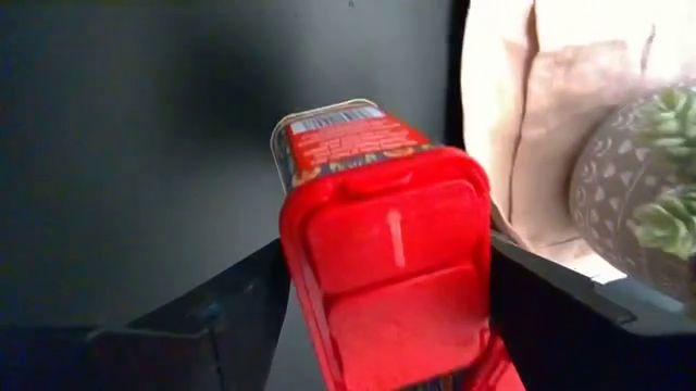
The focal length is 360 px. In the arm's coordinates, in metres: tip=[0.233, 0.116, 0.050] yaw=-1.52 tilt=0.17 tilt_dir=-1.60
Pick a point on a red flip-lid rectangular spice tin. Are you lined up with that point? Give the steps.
Red flip-lid rectangular spice tin: at (374, 235)
Going straight down, the gripper lands at: (383, 255)
Gap right in the image ≈ -0.010 m
Gap up in the image ≈ 0.022 m
Image right, in the arm's axes = (cos(yaw), sin(yaw)) = (cos(-1.52), sin(-1.52)) = (0.051, -0.999)
Image up, in the arm's axes = (-sin(yaw), cos(yaw)) = (0.999, 0.051)
Move = gap right × image right + gap up × image up = -0.010 × (0.051, -0.999) + 0.022 × (0.999, 0.051) = (0.021, 0.011) m
New position = tip + move = (0.233, 0.116) + (0.021, 0.011) = (0.254, 0.127) m
Distance to move = √(0.021² + 0.011²) = 0.024 m
Lined up (within 0.02 m)? 0.024 ≥ 0.02, so no
